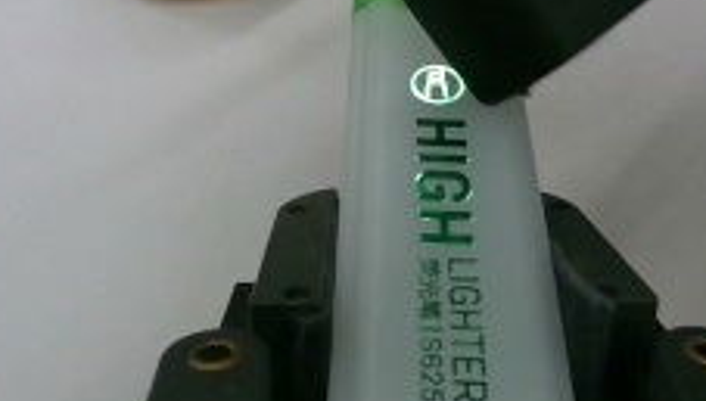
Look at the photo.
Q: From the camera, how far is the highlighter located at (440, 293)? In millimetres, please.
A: I'd say 77 mm.
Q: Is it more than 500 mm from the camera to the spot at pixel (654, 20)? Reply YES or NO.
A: NO.
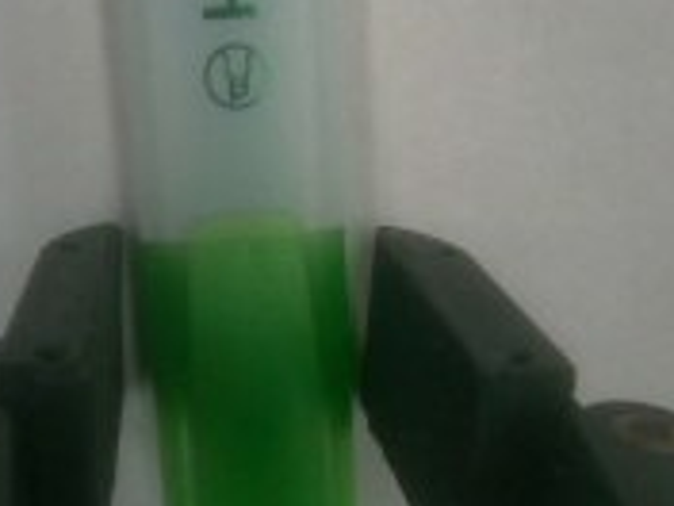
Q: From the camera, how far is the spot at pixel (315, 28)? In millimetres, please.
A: I'd say 83 mm.
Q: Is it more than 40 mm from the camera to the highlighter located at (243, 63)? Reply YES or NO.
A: YES.
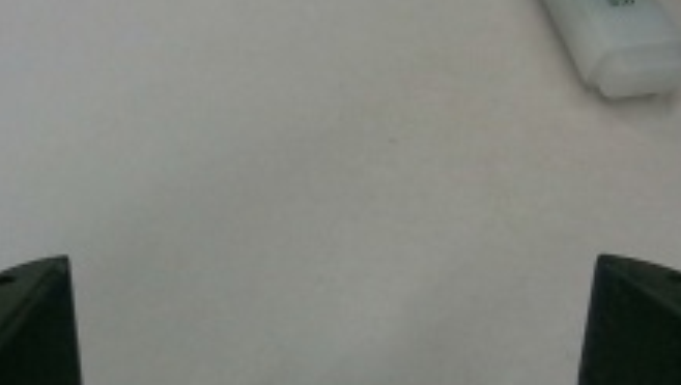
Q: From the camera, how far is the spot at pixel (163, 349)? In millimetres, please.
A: I'd say 142 mm.
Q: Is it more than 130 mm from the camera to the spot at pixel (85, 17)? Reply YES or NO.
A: YES.
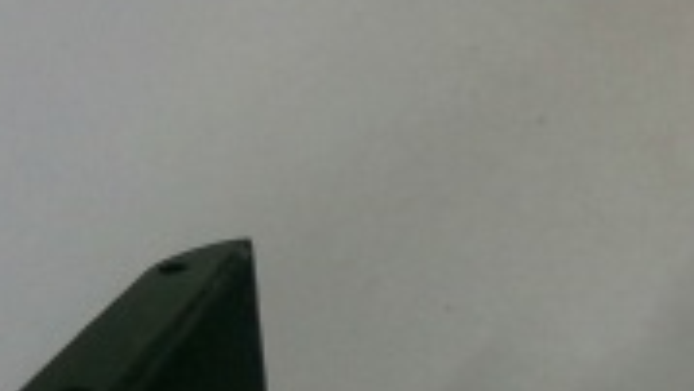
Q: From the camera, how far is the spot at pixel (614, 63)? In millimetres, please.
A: I'd say 172 mm.
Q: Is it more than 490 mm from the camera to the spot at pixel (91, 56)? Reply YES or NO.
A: NO.
